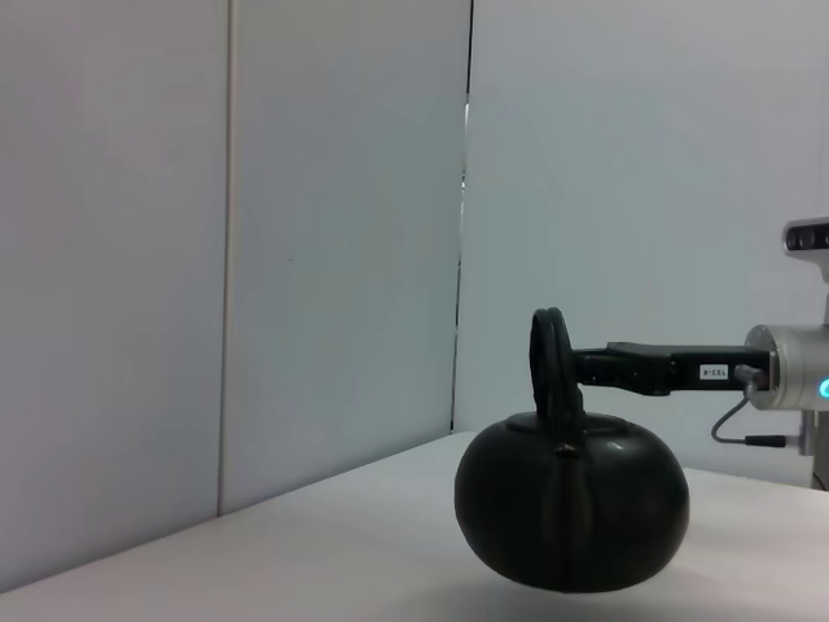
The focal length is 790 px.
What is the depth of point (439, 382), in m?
0.961
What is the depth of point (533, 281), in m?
0.942
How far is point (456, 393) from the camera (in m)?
1.002
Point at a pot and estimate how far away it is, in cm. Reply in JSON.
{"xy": [571, 504], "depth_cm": 40.4}
